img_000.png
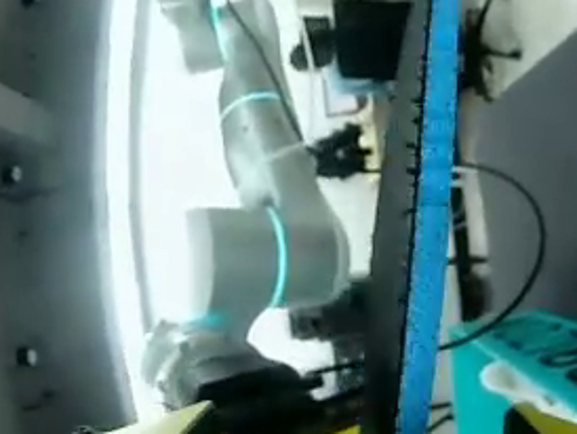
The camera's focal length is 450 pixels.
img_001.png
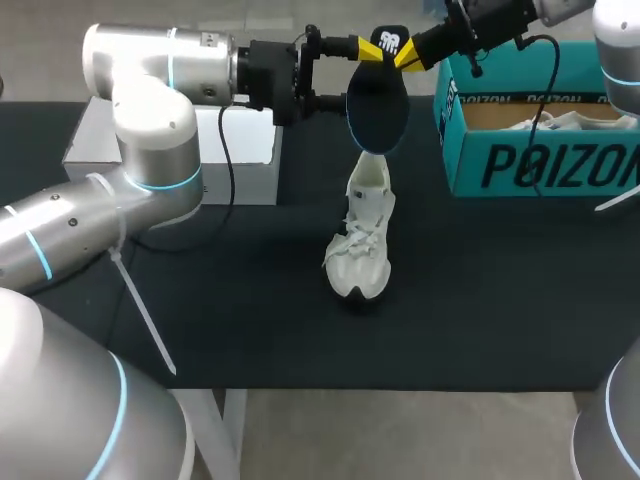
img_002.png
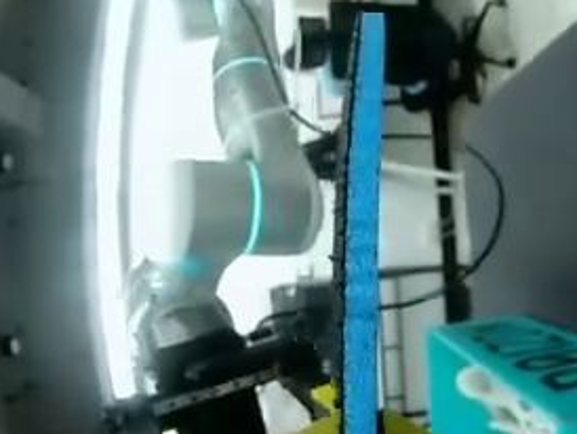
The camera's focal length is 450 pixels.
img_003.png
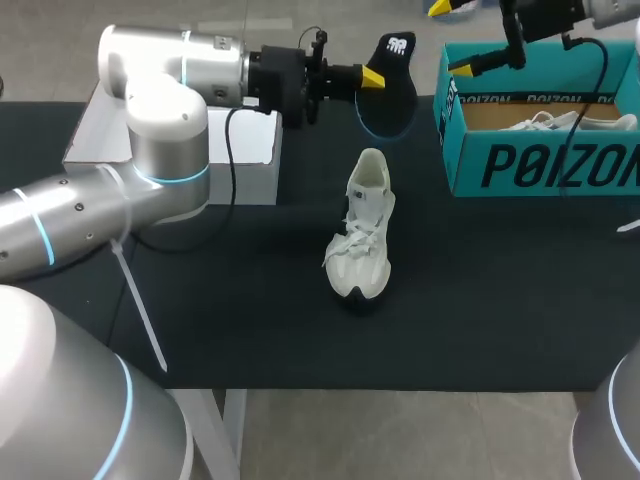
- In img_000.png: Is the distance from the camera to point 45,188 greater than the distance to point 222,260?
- Yep.
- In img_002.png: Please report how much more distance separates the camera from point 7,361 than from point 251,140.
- About 2.12 metres.
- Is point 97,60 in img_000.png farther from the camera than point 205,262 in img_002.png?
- Yep.
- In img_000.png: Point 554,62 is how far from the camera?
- About 0.51 metres.
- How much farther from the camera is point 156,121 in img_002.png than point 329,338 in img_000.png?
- 0.64 metres.
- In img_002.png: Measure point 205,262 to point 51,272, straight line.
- About 3.03 metres.
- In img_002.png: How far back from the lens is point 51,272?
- About 2.90 metres.
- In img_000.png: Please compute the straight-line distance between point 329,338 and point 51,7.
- About 3.35 metres.
